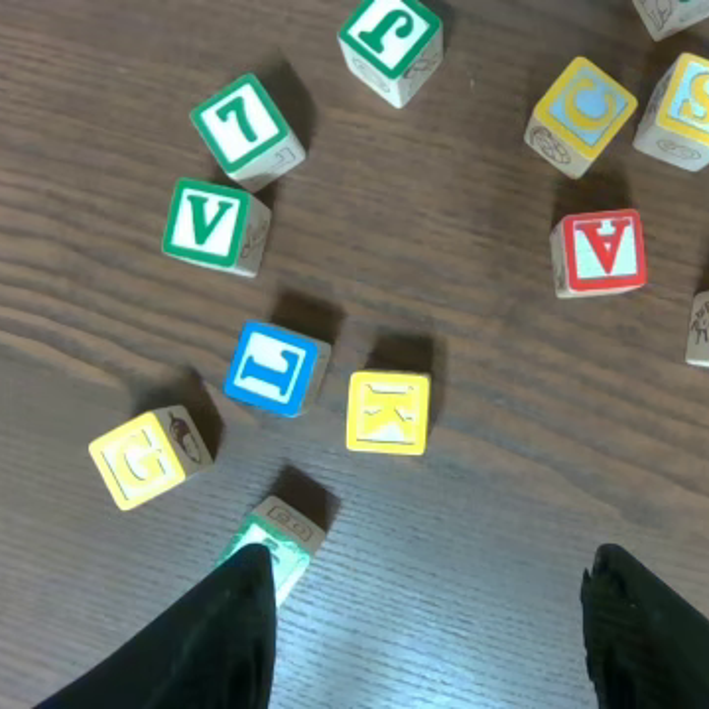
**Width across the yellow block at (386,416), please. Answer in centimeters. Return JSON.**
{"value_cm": 3.1}

